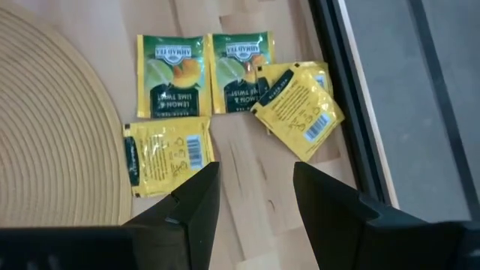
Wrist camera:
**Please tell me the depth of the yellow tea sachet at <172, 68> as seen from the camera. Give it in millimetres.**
218 mm

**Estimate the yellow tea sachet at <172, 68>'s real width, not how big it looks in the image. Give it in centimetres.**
6.4 cm

